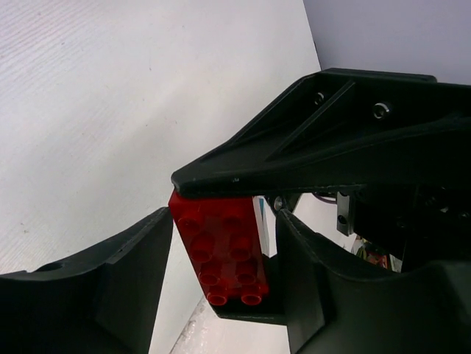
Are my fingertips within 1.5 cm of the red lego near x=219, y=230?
No.
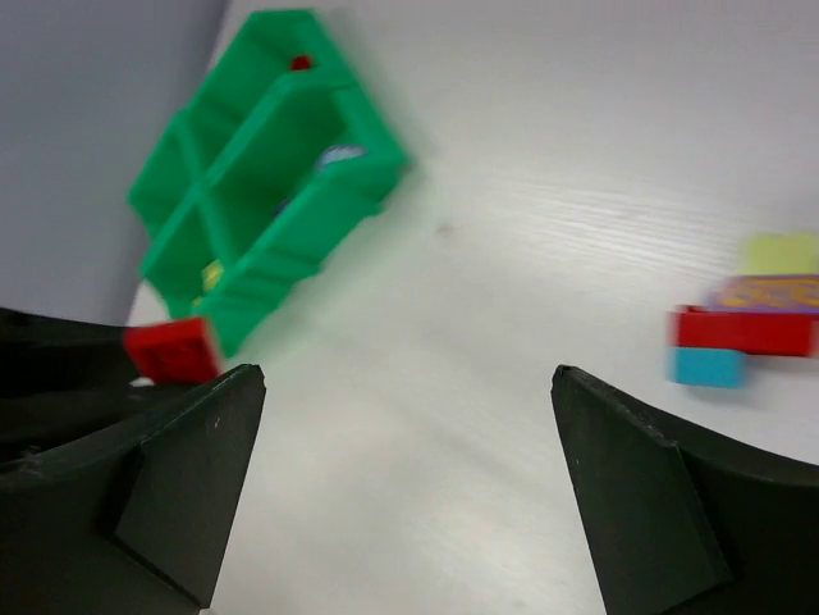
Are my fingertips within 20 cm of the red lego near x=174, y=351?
Yes.
